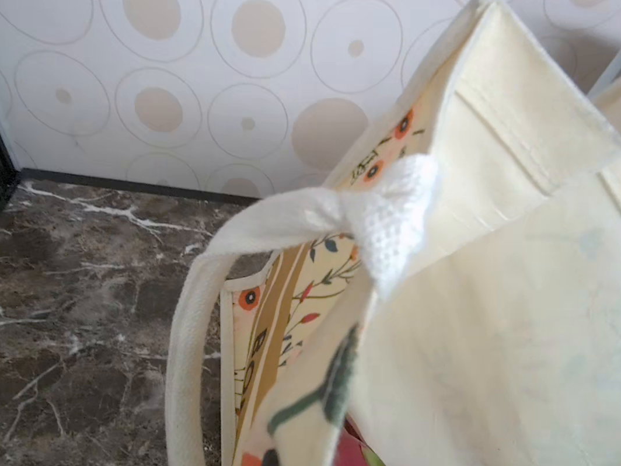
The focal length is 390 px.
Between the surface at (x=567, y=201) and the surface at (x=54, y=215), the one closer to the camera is the surface at (x=567, y=201).
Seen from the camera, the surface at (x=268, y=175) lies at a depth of 0.57 meters.
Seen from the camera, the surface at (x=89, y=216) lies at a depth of 0.48 meters.
